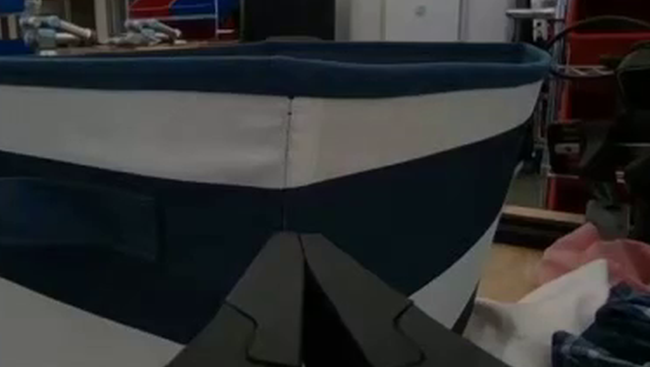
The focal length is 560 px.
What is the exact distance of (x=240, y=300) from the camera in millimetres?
76

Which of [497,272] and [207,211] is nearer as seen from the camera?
[207,211]

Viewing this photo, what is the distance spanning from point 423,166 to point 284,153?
75 mm

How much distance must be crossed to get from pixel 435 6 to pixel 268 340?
233.14 inches

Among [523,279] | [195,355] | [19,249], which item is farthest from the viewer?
[523,279]

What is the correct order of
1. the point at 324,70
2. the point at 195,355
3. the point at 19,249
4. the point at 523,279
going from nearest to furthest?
the point at 195,355 < the point at 324,70 < the point at 19,249 < the point at 523,279

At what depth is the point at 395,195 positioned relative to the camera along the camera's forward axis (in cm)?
21.5

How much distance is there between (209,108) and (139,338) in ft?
0.356

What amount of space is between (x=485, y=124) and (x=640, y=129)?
372 mm

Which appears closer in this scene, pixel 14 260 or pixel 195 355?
pixel 195 355

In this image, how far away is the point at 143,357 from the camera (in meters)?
0.226

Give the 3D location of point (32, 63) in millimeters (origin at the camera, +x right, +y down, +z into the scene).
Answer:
(-110, -45, 197)

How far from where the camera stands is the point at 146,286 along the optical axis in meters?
0.211

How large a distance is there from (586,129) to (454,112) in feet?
1.365

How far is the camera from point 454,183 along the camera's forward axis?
25.4cm

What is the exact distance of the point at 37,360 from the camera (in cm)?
25.6

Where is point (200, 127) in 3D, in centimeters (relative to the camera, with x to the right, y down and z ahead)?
(-4.0, -1.8, 17.4)

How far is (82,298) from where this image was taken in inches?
8.96

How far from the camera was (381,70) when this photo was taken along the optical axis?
184 mm

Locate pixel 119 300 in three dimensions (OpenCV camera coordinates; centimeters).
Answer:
(-8.3, 4.7, 22.0)

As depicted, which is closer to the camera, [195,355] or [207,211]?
[195,355]

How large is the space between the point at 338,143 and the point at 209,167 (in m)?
0.042

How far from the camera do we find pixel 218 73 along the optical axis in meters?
0.166
